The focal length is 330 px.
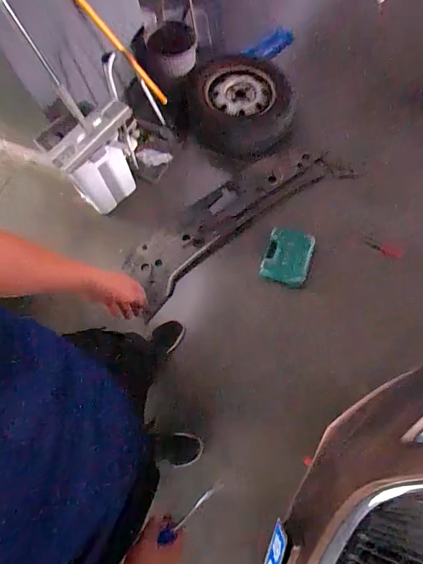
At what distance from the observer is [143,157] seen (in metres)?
1.742

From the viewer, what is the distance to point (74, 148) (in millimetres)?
1319

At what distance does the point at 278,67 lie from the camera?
1569mm

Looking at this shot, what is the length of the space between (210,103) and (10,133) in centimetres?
97.3

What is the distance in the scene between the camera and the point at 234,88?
1.708 metres

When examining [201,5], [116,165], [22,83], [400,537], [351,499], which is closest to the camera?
[400,537]

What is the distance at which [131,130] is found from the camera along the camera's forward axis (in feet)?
5.780

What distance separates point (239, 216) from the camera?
1.656m

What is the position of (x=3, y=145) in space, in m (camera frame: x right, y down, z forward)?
(-1.046, -0.713, 1.815)

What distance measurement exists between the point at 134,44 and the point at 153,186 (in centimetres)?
66.6

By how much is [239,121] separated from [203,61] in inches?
13.83

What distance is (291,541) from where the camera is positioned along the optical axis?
77.6 cm

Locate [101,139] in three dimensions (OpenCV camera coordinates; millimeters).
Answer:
(-419, -574, 1353)

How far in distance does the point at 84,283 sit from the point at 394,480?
687 mm

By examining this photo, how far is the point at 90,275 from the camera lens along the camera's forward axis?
60.8 cm

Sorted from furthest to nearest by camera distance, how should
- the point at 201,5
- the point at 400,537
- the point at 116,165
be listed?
the point at 201,5 > the point at 116,165 > the point at 400,537

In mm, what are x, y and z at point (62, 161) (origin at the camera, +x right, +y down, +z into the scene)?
(-540, -454, 1287)

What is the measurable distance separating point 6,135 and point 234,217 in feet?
3.856

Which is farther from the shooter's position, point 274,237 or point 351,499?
point 274,237

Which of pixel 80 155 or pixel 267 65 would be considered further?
pixel 267 65

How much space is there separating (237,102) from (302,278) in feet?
3.218

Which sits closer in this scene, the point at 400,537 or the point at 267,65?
the point at 400,537

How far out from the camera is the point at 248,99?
5.593 feet
